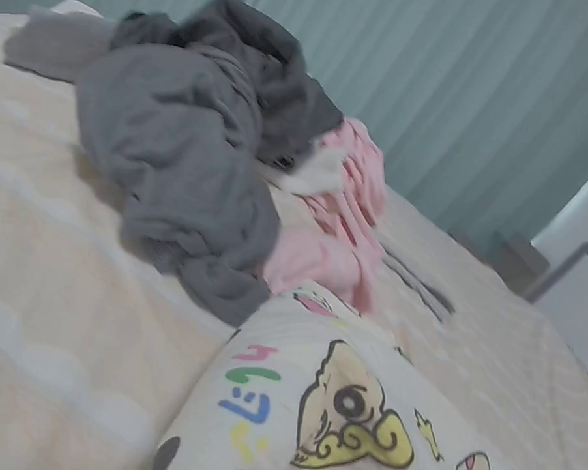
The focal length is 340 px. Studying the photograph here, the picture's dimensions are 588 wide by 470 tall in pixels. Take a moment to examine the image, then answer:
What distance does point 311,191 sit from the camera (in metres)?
0.422

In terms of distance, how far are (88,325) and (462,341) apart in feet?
1.550

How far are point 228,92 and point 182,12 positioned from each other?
1.423m

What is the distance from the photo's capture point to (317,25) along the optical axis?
53.41 inches

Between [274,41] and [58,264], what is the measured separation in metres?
0.307

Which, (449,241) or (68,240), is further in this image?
(449,241)

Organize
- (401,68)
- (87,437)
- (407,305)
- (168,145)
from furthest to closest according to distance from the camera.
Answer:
(401,68), (407,305), (168,145), (87,437)

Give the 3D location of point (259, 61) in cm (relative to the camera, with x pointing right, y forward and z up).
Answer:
(-2.4, 32.0, 16.6)

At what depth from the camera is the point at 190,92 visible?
0.203 meters

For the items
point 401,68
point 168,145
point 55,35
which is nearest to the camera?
point 168,145

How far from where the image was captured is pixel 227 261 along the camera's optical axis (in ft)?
0.544

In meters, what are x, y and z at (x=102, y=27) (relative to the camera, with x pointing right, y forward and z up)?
(-0.172, 0.287, 0.221)

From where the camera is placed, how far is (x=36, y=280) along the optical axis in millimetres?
110

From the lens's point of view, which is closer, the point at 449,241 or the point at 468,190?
the point at 449,241

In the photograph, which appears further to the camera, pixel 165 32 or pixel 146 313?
pixel 165 32

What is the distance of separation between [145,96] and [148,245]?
0.090m

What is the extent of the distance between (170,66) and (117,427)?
215mm

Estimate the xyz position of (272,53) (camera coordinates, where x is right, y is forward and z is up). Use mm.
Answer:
(-12, 337, 183)

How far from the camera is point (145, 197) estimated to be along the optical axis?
0.161 m

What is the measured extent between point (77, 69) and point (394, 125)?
142.1 centimetres

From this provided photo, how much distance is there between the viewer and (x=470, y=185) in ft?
5.366

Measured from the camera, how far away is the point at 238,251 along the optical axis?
6.75 inches

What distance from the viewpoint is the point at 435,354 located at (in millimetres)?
337
